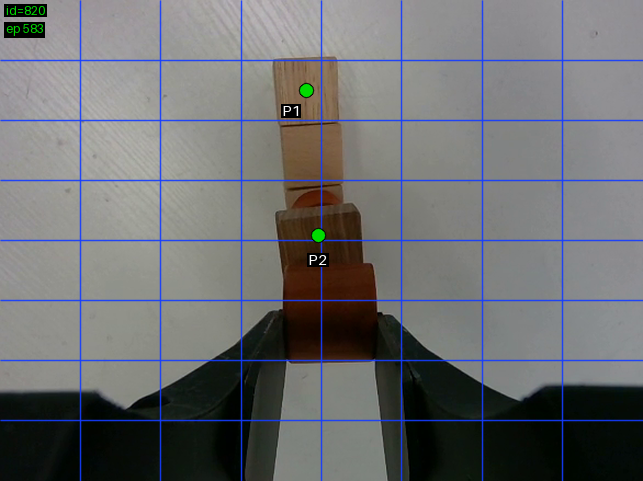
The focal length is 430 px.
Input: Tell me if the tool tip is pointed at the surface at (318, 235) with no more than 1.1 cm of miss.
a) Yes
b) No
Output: b)
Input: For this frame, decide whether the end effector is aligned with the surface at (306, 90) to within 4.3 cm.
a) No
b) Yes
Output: b)
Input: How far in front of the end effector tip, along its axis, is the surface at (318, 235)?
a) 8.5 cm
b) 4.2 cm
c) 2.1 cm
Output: c)
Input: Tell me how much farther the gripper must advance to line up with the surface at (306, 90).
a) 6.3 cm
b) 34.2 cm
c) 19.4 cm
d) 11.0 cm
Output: d)
